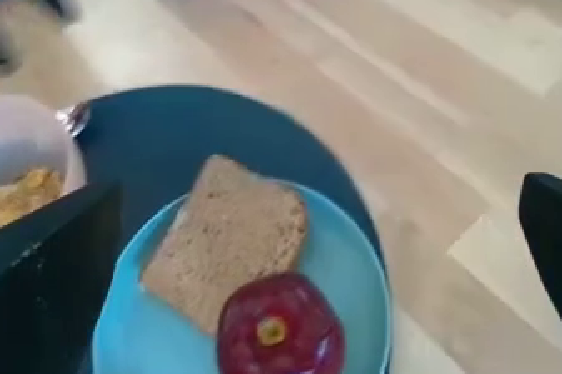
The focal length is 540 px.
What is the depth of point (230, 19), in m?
0.523
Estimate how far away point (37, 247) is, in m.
0.075
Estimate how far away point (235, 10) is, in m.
0.528
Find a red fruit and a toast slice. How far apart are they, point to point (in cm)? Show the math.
Red fruit: at (279, 323), depth ≈ 26.6 cm
Toast slice: at (234, 237), depth ≈ 36.0 cm
Difference across the image ≈ 3.5 cm
Depth difference = 36.0 − 26.6 = 9.4 cm
Total distance = √(difference across the image² + depth difference²) = √(3.5² + 9.4²) = 10.0 cm
